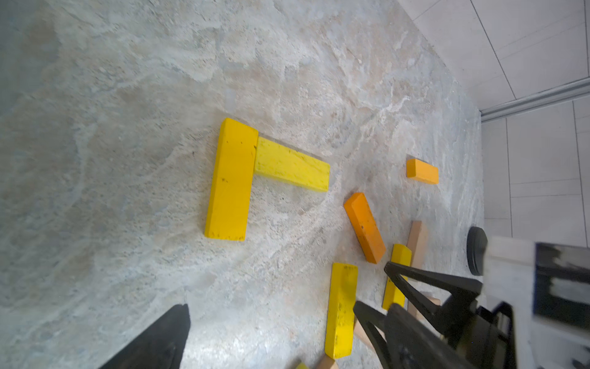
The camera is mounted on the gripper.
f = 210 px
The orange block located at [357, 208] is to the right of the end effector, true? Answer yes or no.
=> yes
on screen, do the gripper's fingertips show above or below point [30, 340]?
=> above
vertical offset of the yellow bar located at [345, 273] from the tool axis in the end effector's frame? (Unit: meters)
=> 0.086 meters down
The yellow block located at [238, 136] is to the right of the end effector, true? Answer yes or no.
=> no
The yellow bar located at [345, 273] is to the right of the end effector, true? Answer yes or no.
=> yes
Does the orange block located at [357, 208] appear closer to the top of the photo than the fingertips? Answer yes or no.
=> yes
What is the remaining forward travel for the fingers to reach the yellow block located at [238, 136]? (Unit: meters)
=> 0.103 meters
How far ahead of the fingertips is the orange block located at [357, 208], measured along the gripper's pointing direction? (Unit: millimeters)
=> 149 millimeters
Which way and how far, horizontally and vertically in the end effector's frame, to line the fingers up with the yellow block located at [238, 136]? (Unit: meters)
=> 0.038 meters to the left, 0.052 meters up
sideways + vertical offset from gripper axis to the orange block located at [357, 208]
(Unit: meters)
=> 0.084 meters to the right, 0.037 meters down
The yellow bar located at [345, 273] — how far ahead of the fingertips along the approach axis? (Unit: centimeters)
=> 10.1 centimeters
